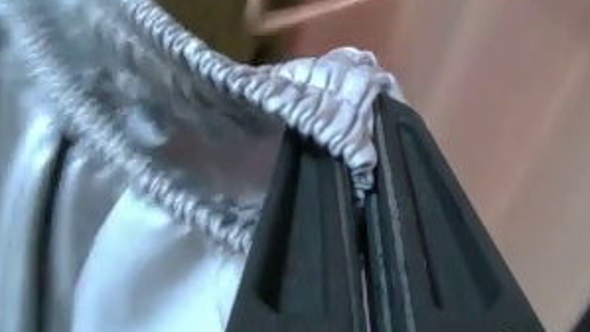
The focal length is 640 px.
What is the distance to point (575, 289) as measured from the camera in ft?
2.354

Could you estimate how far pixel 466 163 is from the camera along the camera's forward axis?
70.9 centimetres

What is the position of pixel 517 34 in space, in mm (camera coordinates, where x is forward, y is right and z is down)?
(622, 220, -129)

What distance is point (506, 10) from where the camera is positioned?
2.025 feet

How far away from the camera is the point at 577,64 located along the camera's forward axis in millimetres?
606

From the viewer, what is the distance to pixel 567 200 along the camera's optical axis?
2.202 ft

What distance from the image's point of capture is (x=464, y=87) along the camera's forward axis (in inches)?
26.46

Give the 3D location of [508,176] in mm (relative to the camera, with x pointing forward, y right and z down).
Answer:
(690, 231, 12)

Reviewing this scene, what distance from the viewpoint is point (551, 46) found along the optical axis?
61.0 centimetres

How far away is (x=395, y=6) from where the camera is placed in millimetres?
668

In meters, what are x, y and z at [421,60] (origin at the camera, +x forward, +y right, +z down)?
(0.682, 0.136, -0.113)

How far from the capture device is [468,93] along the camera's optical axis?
2.204 feet
